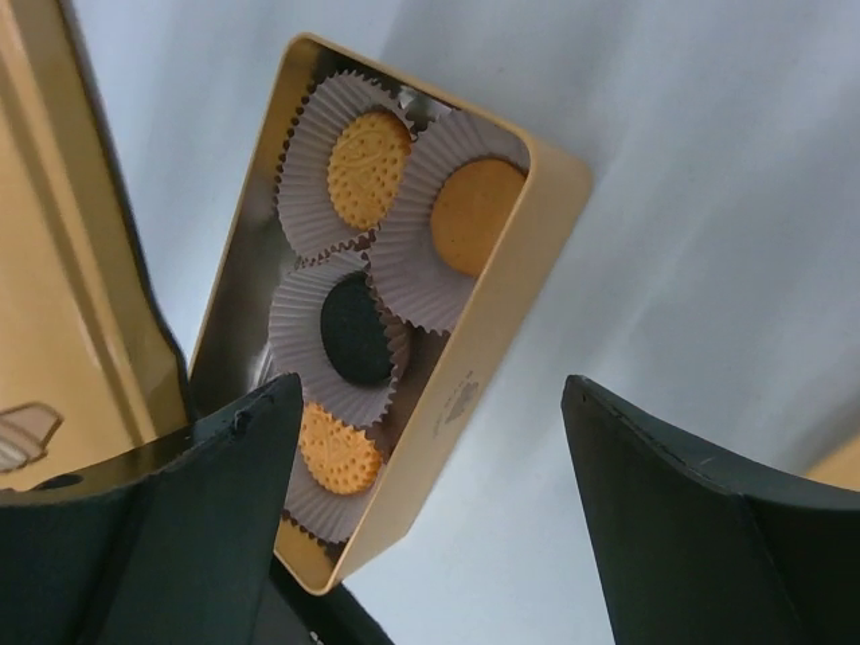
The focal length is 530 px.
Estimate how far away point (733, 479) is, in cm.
7.7
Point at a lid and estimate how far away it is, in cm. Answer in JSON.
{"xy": [90, 355], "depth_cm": 8.2}
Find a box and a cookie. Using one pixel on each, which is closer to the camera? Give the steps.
Box: at (449, 375), depth ≈ 17.3 cm
Cookie: at (473, 204), depth ≈ 19.4 cm
Comparison: 17.3 < 19.4
Closer: box
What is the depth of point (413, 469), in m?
0.198
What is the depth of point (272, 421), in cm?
12.2
